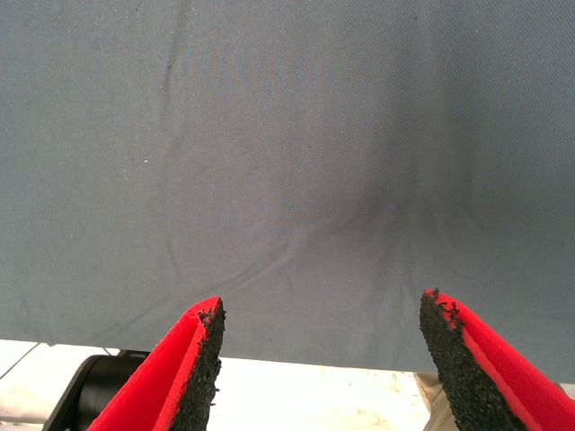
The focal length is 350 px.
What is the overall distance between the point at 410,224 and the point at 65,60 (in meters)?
0.224

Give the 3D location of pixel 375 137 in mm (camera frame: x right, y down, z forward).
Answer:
(49, -43, 201)

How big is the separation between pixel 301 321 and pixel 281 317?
0.016m

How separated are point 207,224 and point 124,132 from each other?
7.6cm

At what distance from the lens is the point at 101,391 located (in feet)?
1.746

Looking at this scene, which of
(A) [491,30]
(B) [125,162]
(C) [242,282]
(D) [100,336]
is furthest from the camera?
(D) [100,336]

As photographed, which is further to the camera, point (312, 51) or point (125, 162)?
point (125, 162)

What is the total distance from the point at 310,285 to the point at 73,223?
6.68 inches

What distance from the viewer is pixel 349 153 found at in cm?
20.6

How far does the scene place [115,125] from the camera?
201 mm

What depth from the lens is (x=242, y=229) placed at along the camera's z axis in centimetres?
23.2

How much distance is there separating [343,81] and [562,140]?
0.437 feet

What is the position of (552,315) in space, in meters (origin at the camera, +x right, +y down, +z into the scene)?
(0.197, 0.079, 0.259)

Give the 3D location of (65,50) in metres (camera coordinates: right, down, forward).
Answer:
(-0.122, -0.086, 0.182)

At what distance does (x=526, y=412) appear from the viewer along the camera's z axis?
0.059m

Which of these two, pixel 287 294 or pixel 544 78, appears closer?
pixel 544 78

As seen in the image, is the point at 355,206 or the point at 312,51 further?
the point at 355,206

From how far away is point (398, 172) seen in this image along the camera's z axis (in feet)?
0.690

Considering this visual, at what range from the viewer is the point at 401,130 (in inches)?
7.81

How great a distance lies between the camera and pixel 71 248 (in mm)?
242

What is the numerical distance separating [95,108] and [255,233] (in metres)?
0.121

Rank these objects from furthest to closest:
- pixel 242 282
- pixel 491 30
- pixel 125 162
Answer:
pixel 242 282
pixel 125 162
pixel 491 30

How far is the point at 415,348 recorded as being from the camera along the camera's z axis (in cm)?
27.9
